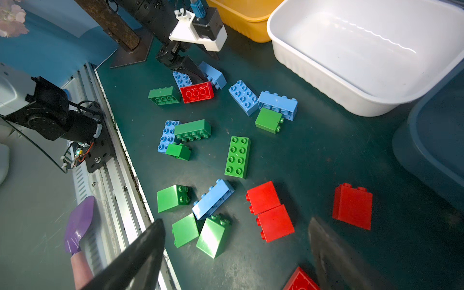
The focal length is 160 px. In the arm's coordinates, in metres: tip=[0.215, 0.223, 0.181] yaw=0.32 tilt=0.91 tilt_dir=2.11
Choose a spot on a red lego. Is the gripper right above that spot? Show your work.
Red lego: pixel (351, 200)
Spot straight below the gripper: (260, 216)
Offset right in the image: about 0.112 m
Offset up in the image: about 0.016 m
Image right, in the arm's axes = (cos(yaw), sin(yaw)) = (cos(0.32), sin(0.32)) = (0.949, 0.315)
Image up, in the arm's axes = (-sin(yaw), cos(yaw)) = (-0.315, 0.949)
Move = offset right * image right + offset up * image up = 0.112 * (0.949, 0.315) + 0.016 * (-0.315, 0.949) = (0.101, 0.050) m
Goal = tip + move = (0.215, 0.223) + (0.101, 0.050) = (0.316, 0.273) m
Distance to move = sqrt(0.101^2 + 0.050^2) = 0.113 m
Lined up (within 0.02 m)? 0.113 >= 0.02, so no
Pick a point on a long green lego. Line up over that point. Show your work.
Long green lego: pixel (239, 148)
Spot straight below the gripper: (260, 216)
Offset right in the image: about -0.028 m
Offset up in the image: about 0.096 m
Image right, in the arm's axes = (cos(yaw), sin(yaw)) = (cos(0.32), sin(0.32)) = (0.949, 0.315)
Image up, in the arm's axes = (-sin(yaw), cos(yaw)) = (-0.315, 0.949)
Move = offset right * image right + offset up * image up = -0.028 * (0.949, 0.315) + 0.096 * (-0.315, 0.949) = (-0.057, 0.082) m
Goal = tip + move = (0.215, 0.223) + (-0.057, 0.082) = (0.158, 0.305) m
Distance to move = sqrt((-0.057)^2 + 0.082^2) = 0.100 m
Lined up already (within 0.02 m)? 0.100 >= 0.02, so no
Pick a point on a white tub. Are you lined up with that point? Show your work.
White tub: pixel (373, 51)
Spot straight below the gripper: (260, 216)
Offset right in the image: about 0.211 m
Offset up in the image: about 0.239 m
Image right, in the arm's axes = (cos(yaw), sin(yaw)) = (cos(0.32), sin(0.32)) = (0.949, 0.315)
Image up, in the arm's axes = (-sin(yaw), cos(yaw)) = (-0.315, 0.949)
Move = offset right * image right + offset up * image up = 0.211 * (0.949, 0.315) + 0.239 * (-0.315, 0.949) = (0.125, 0.293) m
Goal = tip + move = (0.215, 0.223) + (0.125, 0.293) = (0.340, 0.516) m
Distance to move = sqrt(0.125^2 + 0.293^2) = 0.319 m
Lined up (within 0.02 m)? 0.319 >= 0.02, so no
